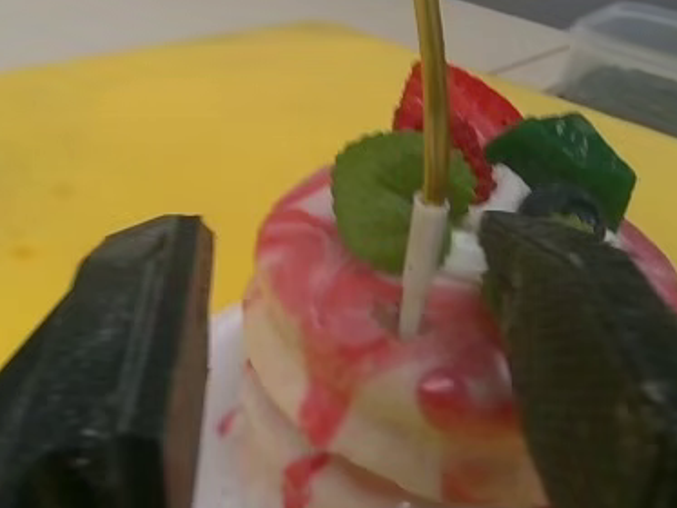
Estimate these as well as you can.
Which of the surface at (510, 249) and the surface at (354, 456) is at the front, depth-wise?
the surface at (510, 249)
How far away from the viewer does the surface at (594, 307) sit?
~7.2 centimetres
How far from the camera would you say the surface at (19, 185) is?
~25.0 centimetres
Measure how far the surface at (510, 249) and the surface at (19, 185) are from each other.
~21.2 centimetres
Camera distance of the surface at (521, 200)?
~11.5 centimetres
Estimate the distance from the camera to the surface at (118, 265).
~7.5 centimetres
